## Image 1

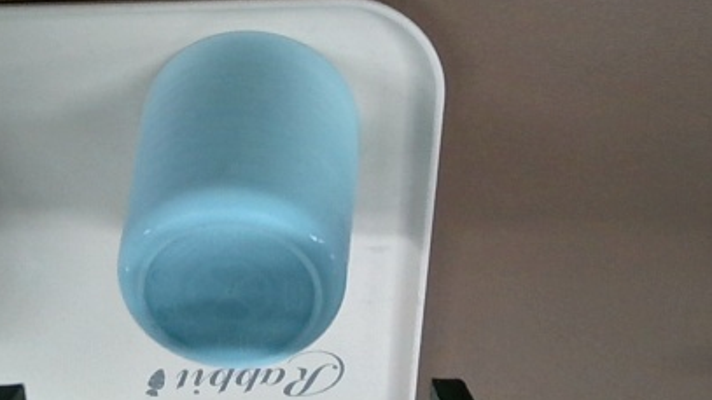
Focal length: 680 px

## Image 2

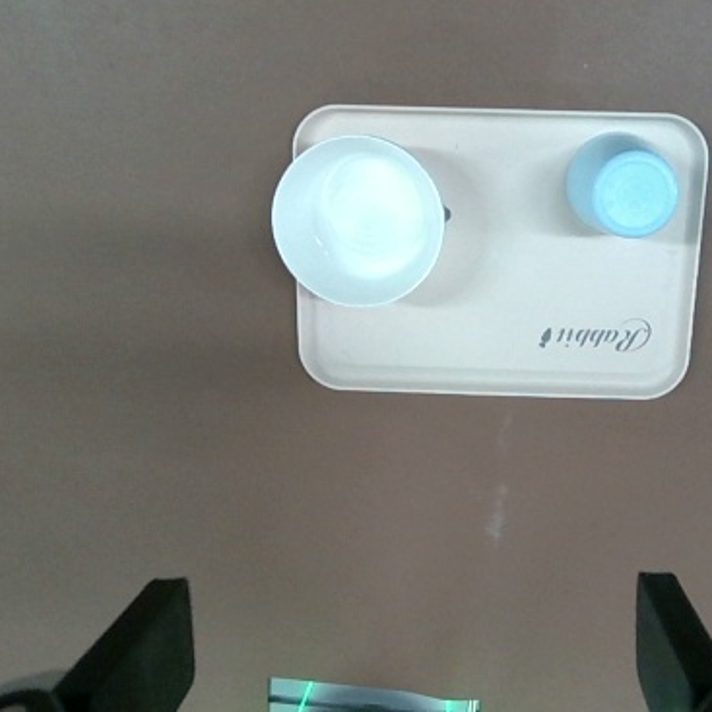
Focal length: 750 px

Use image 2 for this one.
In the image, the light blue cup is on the right.
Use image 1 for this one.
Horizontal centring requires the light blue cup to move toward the right.
